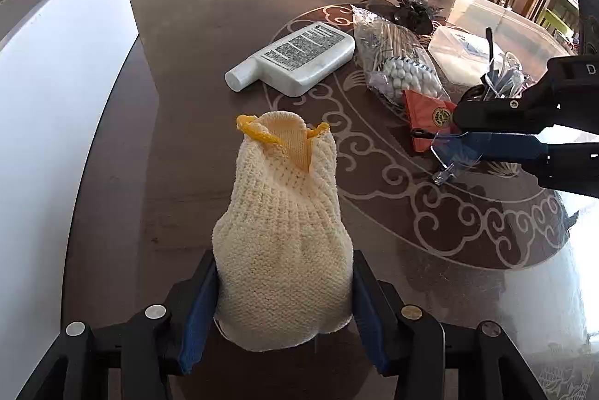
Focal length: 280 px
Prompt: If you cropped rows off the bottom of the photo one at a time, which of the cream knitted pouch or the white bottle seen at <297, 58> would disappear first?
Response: the cream knitted pouch

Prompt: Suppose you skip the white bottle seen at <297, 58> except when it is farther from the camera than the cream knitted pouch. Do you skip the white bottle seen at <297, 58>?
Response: no

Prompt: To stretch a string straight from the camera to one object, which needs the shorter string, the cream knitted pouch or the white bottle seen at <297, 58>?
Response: the cream knitted pouch

